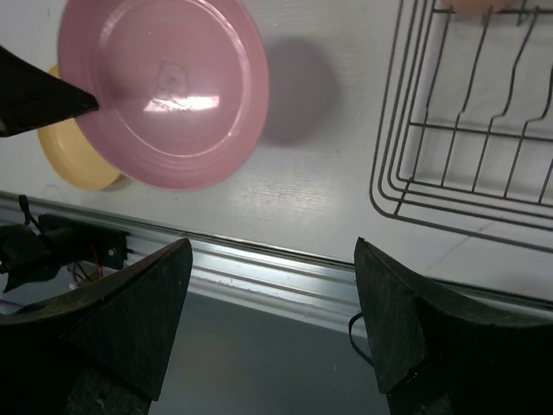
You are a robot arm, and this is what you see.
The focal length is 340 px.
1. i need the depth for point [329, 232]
44 cm.
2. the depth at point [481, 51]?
34 cm.
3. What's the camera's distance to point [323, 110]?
41 cm.
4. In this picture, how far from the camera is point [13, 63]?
27 cm.
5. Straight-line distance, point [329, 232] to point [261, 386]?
28 cm.
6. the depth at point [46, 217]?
62 cm.
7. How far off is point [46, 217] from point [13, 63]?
43 cm.
